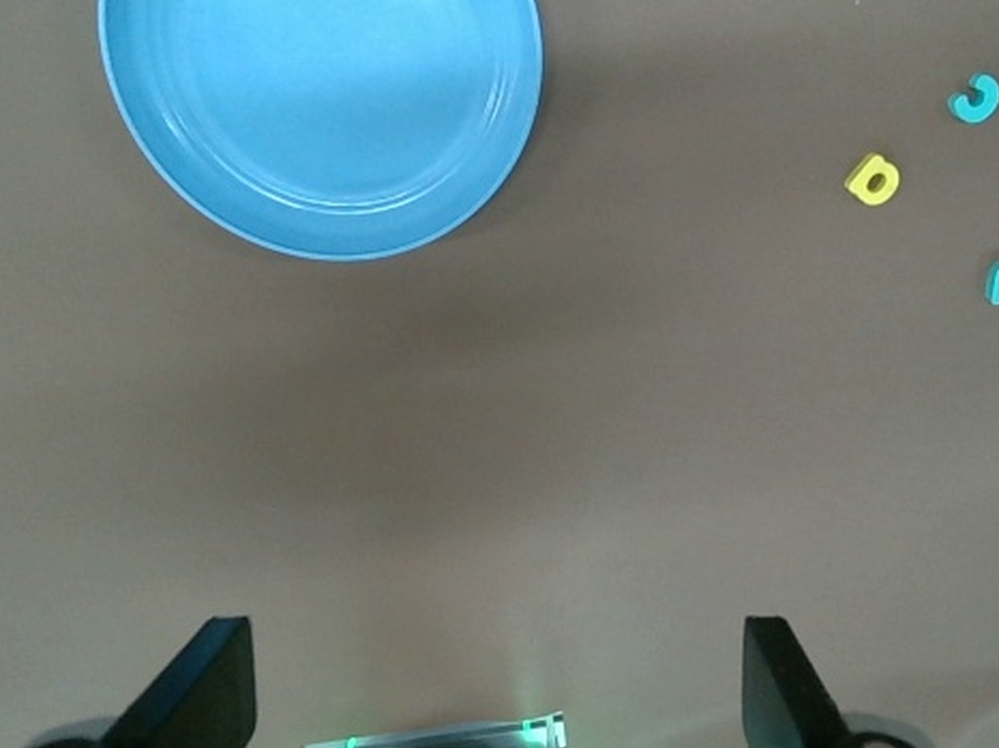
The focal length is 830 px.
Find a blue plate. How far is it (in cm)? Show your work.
Pixel: (320, 33)
Edges: (101, 36), (539, 36)
Size in pixels = 539 − 101 = 438 px
Actual size ≈ 19.4 cm
Depth = focal length × actual size ÷ size in pixels = 830 × 19.4 ÷ 438 = 36.8 cm
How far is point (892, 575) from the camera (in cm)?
59.4
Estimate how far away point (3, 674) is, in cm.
55.0
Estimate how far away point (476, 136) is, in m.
0.41
